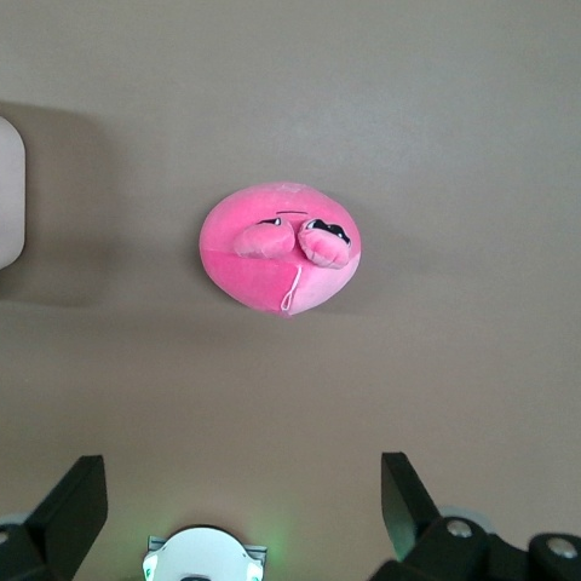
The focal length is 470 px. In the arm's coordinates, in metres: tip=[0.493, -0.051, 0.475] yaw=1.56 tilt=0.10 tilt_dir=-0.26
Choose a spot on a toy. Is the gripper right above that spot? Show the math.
Toy: pixel (279, 242)
Going straight down, the gripper lands at: (269, 280)
Error right in the picture ≈ 0.011 m
Error up in the picture ≈ 0.045 m
Picture right, in the arm's axes = (cos(yaw), sin(yaw)) = (cos(1.56), sin(1.56)) = (0.011, 1.000)
Picture up, in the arm's axes = (-sin(yaw), cos(yaw)) = (-1.000, 0.011)
Move = error right · picture right + error up · picture up = 0.011 · (0.011, 1.000) + 0.045 · (-1.000, 0.011) = (-0.045, 0.011) m
Target = tip + move = (0.493, -0.051) + (-0.045, 0.011) = (0.448, -0.040) m
Distance to move = √((-0.045)² + 0.011²) = 0.046 m
Lined up (within 0.02 m)? 0.046 ≥ 0.02, so no
